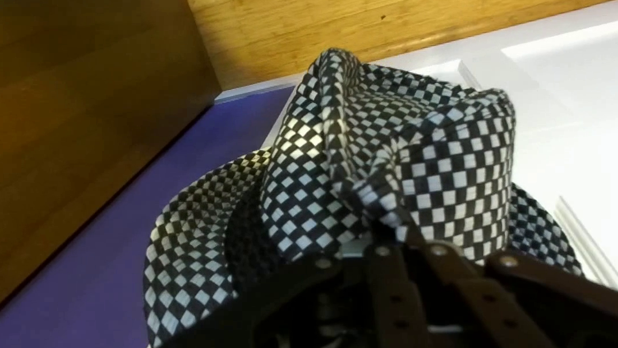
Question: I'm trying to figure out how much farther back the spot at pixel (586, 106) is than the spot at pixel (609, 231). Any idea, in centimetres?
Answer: 26.8

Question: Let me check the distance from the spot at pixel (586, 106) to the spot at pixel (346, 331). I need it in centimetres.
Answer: 75.2

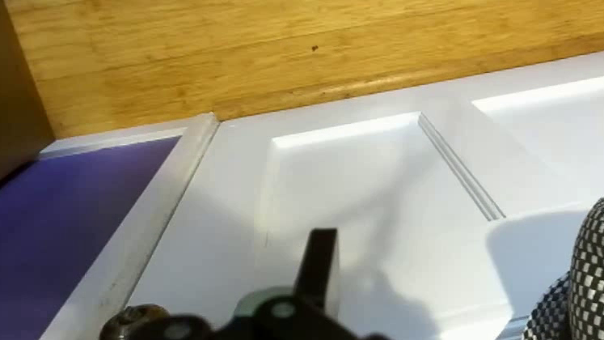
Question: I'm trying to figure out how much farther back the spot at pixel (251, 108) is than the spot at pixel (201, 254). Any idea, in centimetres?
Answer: 65.8

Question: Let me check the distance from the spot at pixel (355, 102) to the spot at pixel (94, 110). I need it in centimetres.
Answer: 56.8

